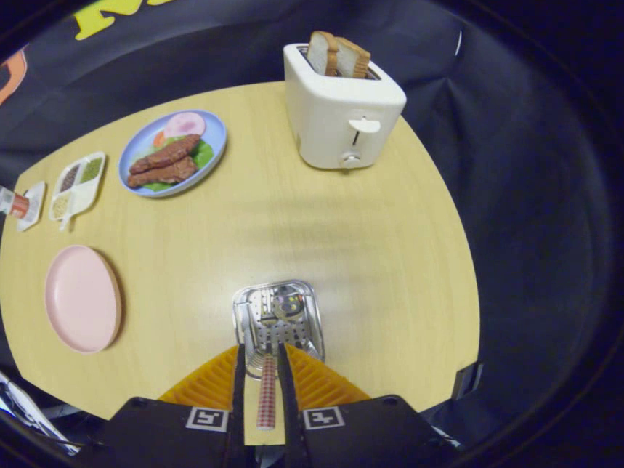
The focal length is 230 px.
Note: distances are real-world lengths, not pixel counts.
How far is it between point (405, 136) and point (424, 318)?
389 millimetres

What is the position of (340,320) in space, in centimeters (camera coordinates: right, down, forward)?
(4.1, 12.8, 28.7)

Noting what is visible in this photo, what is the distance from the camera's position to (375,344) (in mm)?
281

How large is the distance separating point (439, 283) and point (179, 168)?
45.0 centimetres

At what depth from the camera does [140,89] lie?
383mm

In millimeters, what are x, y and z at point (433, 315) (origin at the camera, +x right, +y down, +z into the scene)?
(195, 136, 305)

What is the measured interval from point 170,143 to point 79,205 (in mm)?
234

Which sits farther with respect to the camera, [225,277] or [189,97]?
[189,97]

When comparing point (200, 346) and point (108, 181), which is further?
point (108, 181)

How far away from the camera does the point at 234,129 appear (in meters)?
0.377

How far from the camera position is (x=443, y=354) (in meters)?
0.284

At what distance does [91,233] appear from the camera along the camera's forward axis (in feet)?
0.926

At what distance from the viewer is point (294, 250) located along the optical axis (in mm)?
315

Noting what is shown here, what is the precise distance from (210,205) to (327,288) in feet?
0.718

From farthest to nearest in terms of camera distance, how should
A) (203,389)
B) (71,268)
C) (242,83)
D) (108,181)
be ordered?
(242,83), (108,181), (71,268), (203,389)

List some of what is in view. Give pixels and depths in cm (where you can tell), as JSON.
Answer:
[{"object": "white toaster", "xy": [343, 115], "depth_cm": 22.8}, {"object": "wire cutlery holder", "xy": [279, 323]}, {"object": "red-checked handle", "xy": [266, 399]}, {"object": "wooden table", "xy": [372, 257], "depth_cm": 32.4}, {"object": "divided condiment tray", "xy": [78, 184], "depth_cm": 28.6}, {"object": "pink plate", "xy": [81, 299], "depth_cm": 23.5}]

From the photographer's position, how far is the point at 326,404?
0.072m

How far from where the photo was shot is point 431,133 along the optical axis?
70.1 cm
